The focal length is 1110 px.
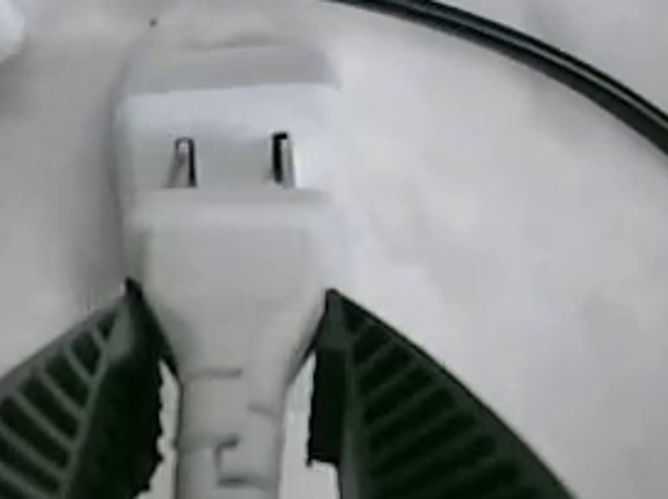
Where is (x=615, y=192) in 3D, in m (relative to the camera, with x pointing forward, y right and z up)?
(0.162, 0.040, 0.008)

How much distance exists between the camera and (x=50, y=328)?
0.551 feet

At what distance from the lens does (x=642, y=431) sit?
0.185 metres

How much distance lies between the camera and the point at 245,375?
0.392 feet

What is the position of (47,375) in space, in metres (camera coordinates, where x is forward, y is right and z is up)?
(0.111, -0.029, -0.013)

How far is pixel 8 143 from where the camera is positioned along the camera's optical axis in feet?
0.506

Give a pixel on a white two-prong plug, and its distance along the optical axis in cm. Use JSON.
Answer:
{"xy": [226, 167], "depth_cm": 14.6}

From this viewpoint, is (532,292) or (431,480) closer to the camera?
(431,480)

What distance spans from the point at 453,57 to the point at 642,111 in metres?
0.027

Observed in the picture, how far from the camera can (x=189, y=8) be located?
0.148m

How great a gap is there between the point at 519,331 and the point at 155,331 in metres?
0.069

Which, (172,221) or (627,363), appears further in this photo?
(627,363)

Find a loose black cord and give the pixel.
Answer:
(451,20)

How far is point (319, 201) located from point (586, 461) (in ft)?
0.273

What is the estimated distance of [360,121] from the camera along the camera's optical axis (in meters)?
0.154

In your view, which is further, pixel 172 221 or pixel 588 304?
pixel 588 304

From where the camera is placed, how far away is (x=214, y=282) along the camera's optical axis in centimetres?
12.2

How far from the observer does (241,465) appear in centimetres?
11.6

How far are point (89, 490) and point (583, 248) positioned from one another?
9.0 centimetres
